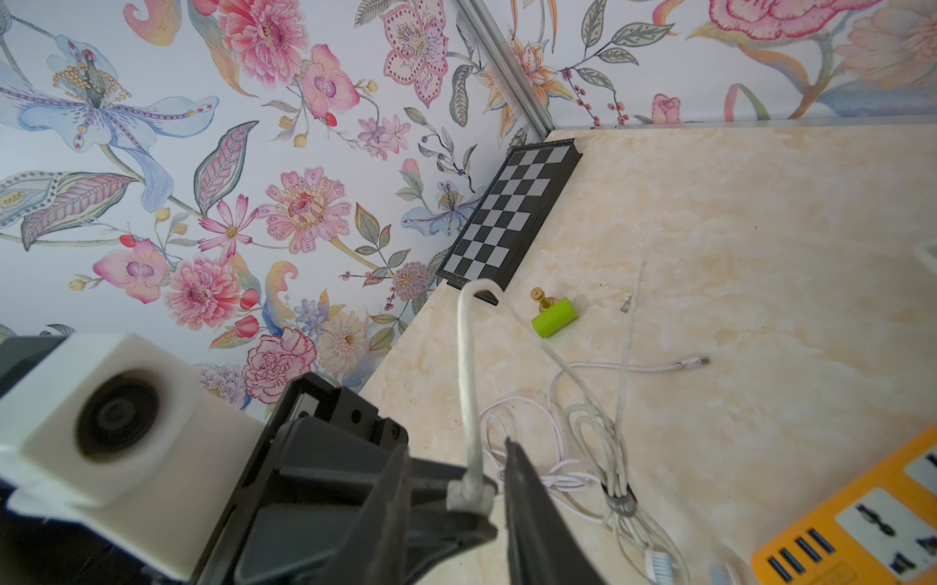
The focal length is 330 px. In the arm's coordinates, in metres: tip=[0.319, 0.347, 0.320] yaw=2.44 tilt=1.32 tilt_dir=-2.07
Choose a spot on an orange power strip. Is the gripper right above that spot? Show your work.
Orange power strip: pixel (824, 551)
Where the gripper would land: (693, 572)
Gap right in the picture: about 0.084 m
Gap up in the picture: about 0.004 m
Picture right, in the arm's axes = (cos(yaw), sin(yaw)) = (cos(2.44), sin(2.44)) = (-0.764, 0.645)
Picture up, in the arm's axes = (-sin(yaw), cos(yaw)) = (-0.645, -0.764)
Move = gap right * picture right + gap up * picture up = 0.084 * (-0.764, 0.645) + 0.004 * (-0.645, -0.764) = (-0.067, 0.051) m
Goal = tip + move = (0.319, 0.347) + (-0.067, 0.051) = (0.252, 0.398) m
Distance to move = sqrt((-0.067)^2 + 0.051^2) = 0.084 m
Lined up (within 0.02 m)? 0.084 >= 0.02, so no
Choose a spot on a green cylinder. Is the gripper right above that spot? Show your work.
Green cylinder: pixel (558, 315)
Where the gripper would land: (693, 572)
Gap right in the picture: about -0.046 m
Gap up in the picture: about 0.251 m
Picture right, in the arm's axes = (cos(yaw), sin(yaw)) = (cos(2.44), sin(2.44)) = (-0.764, 0.645)
Picture up, in the arm's axes = (-sin(yaw), cos(yaw)) = (-0.645, -0.764)
Move = gap right * picture right + gap up * picture up = -0.046 * (-0.764, 0.645) + 0.251 * (-0.645, -0.764) = (-0.127, -0.221) m
Goal = tip + move = (0.319, 0.347) + (-0.127, -0.221) = (0.192, 0.126) m
Distance to move = sqrt((-0.127)^2 + (-0.221)^2) = 0.255 m
Lined up (within 0.02 m)? 0.255 >= 0.02, so no
